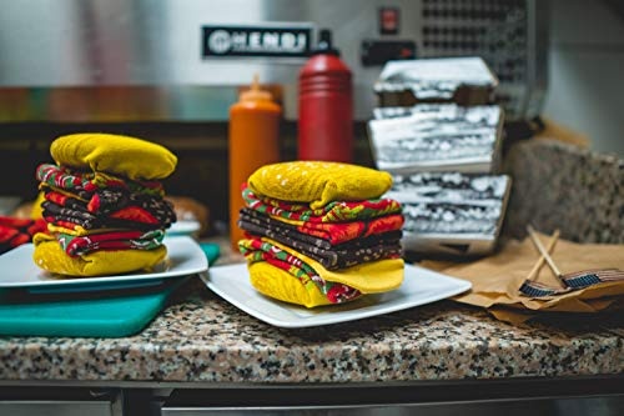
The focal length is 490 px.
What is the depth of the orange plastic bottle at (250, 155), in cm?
77.7
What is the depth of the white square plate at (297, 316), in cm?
52.1
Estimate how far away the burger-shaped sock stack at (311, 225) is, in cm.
49.8
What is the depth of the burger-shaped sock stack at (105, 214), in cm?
51.5
